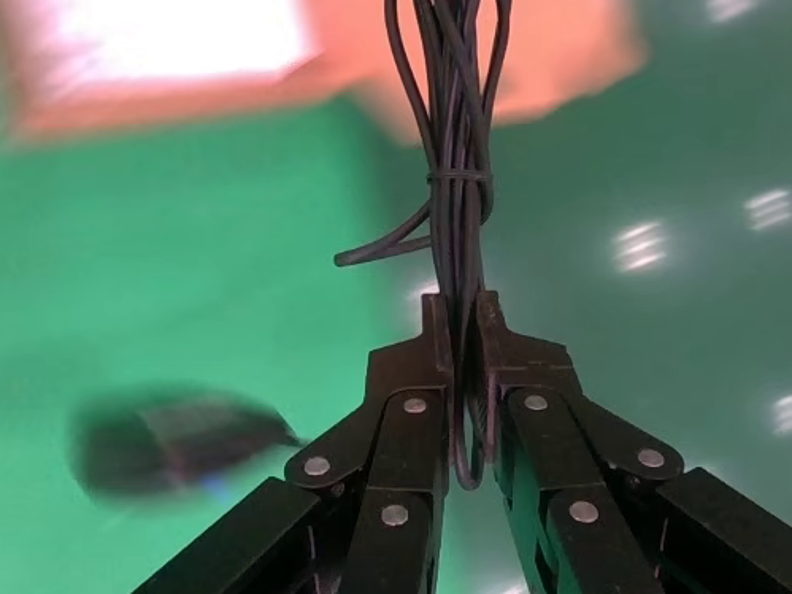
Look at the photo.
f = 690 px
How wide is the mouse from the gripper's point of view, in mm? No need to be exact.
Around 58 millimeters.
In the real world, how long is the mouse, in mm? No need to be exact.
Around 122 millimeters.
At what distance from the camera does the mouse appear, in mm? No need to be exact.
Around 388 millimeters.
